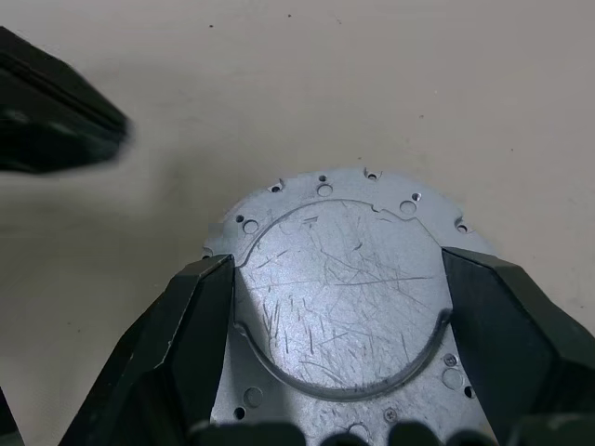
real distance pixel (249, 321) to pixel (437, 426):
5.2 cm.
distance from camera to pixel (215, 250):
10.8 cm.
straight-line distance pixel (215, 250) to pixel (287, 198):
2.7 cm.
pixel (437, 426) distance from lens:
8.6 cm.
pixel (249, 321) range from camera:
9.6 cm.
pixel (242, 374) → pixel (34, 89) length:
8.5 cm.
